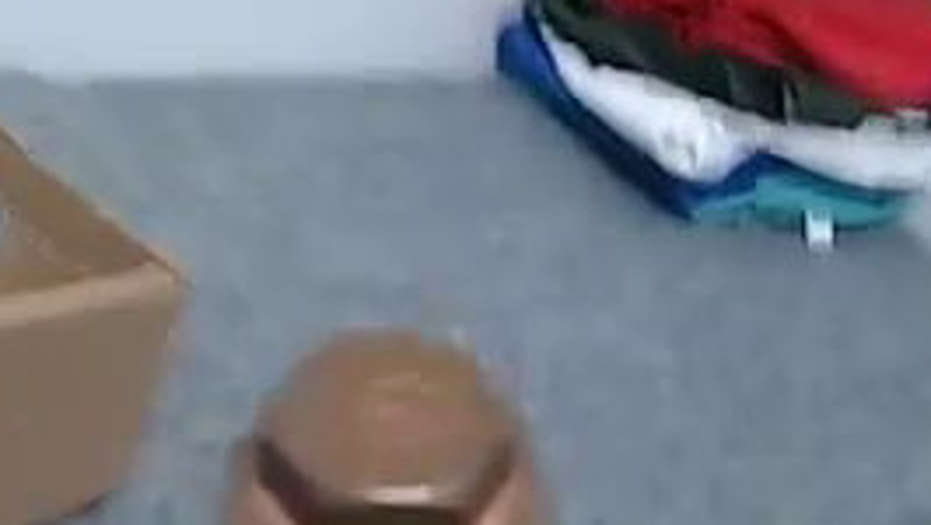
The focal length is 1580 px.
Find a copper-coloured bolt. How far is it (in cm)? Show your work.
Position in the image: (386, 502)
Endpoints: (232, 483), (537, 483)
Size in the image = 537 − 232 = 305 px
Actual size ≈ 2.0 cm
Depth = focal length × actual size / size in the image = 1580 × 2.0 / 305 = 10.4 cm
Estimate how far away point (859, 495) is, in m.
0.530
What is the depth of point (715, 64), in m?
0.655
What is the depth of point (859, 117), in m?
0.669
